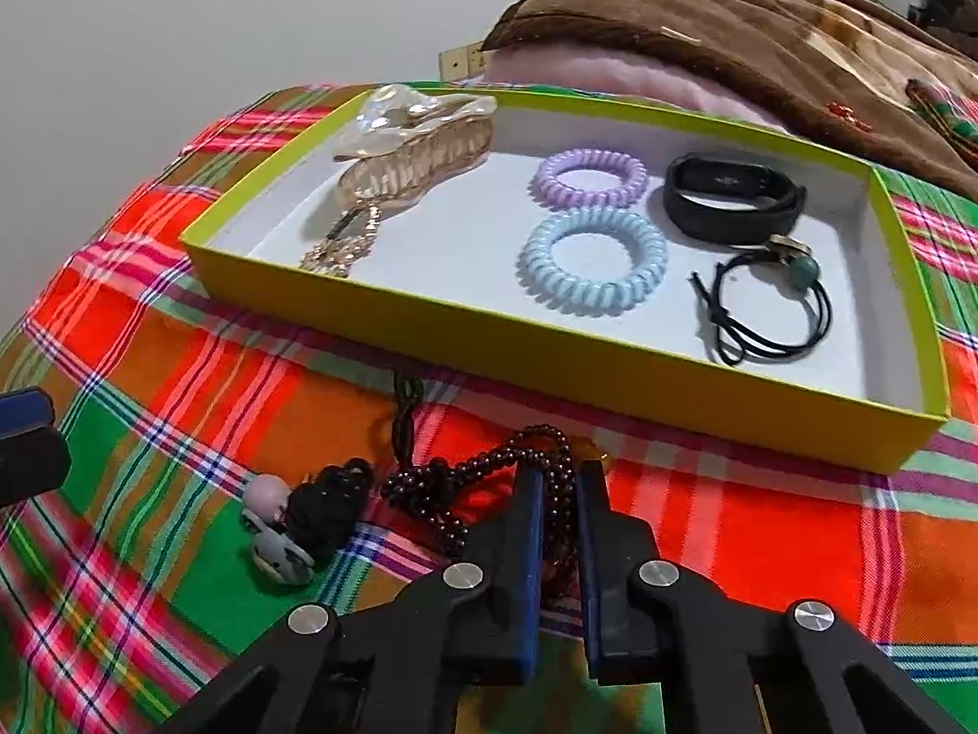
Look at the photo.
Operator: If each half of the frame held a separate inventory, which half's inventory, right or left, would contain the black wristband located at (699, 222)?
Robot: right
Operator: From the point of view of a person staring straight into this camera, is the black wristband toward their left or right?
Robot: left
